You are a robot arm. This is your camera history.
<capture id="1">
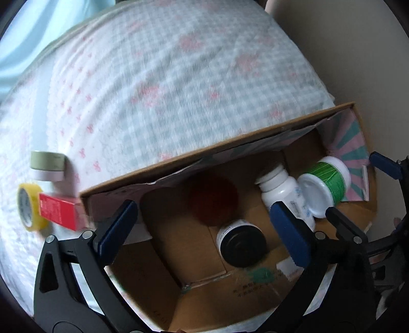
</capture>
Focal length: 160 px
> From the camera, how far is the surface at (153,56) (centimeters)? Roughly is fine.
23 cm
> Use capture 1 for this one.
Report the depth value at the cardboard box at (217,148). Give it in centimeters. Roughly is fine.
11 cm
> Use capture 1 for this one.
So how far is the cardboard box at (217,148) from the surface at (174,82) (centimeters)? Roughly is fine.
17 cm
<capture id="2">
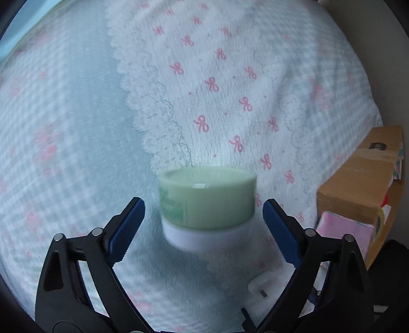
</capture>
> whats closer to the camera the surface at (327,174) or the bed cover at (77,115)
the bed cover at (77,115)
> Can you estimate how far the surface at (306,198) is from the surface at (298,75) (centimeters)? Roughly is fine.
15 cm
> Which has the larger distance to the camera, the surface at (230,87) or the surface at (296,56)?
the surface at (296,56)
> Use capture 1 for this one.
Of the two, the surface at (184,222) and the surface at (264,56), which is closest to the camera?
the surface at (184,222)
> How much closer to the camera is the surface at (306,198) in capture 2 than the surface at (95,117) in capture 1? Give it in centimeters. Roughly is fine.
6 cm
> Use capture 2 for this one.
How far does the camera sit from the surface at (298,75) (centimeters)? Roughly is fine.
15 cm
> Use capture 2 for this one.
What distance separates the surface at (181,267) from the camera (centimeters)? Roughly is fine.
12 cm
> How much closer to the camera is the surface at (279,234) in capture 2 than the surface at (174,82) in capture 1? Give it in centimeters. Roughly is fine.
14 cm
